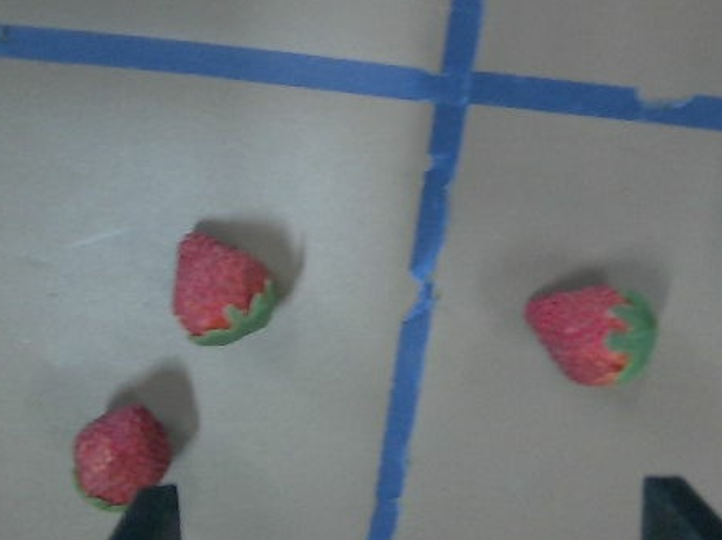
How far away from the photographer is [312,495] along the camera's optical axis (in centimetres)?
28.0

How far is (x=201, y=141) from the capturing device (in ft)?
0.767

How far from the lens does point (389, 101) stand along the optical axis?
0.744 ft

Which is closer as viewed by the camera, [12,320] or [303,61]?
[303,61]

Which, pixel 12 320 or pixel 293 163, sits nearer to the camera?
pixel 293 163

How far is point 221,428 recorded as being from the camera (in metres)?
0.272

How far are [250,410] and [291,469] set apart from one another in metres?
0.027

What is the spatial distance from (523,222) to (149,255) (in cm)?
12.2

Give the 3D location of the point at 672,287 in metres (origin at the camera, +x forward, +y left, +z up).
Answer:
(0.245, -0.099, -0.006)

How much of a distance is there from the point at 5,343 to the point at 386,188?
14.3 centimetres

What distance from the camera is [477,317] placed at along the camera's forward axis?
0.825ft

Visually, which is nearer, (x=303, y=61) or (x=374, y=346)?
(x=303, y=61)

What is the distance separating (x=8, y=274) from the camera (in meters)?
0.253

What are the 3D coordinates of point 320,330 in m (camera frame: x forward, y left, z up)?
(0.256, 0.013, -0.020)

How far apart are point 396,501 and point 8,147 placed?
0.589ft

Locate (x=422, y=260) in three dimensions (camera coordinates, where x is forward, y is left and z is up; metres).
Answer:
(0.245, -0.020, 0.003)

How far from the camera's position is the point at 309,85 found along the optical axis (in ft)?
0.741

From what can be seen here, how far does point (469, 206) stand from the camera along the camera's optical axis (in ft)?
0.780

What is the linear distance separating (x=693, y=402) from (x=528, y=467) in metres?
0.060

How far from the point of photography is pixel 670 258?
0.241 m

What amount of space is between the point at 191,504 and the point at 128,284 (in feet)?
0.291
